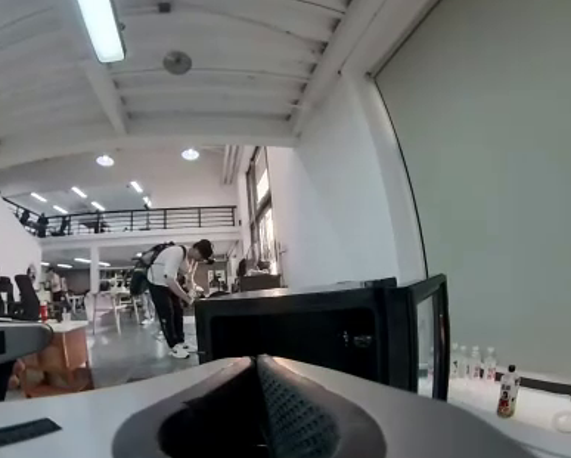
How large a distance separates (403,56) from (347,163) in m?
0.965

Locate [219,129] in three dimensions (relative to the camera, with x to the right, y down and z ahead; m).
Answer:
(-0.748, -1.176, 2.425)

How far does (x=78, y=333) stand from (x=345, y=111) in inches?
126.28

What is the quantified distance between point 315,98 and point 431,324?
7.642ft

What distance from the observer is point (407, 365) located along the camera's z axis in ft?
1.000

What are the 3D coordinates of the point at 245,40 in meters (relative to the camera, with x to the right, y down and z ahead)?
(-0.292, -1.632, 1.605)

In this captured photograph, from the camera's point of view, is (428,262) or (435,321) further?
(428,262)

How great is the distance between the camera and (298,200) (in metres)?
2.837

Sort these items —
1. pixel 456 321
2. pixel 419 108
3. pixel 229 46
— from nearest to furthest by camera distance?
pixel 456 321 < pixel 419 108 < pixel 229 46

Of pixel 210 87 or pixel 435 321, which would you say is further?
pixel 210 87

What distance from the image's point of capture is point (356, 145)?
172.8cm

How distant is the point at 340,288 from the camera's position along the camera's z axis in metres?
0.416

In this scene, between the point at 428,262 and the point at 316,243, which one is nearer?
the point at 428,262

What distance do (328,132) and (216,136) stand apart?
4.091ft

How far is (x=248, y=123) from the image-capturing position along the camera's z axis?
257.2 cm

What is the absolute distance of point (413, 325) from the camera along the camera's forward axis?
1.033 ft

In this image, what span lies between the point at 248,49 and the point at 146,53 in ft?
2.919

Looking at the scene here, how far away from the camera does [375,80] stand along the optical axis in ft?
5.738

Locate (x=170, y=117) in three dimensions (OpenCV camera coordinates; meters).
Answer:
(-1.285, -1.313, 2.230)

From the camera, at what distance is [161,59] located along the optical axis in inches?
60.69

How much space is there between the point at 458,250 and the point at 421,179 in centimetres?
53.1

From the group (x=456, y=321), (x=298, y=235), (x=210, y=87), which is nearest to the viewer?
(x=456, y=321)

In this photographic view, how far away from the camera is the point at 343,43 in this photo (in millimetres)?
1600
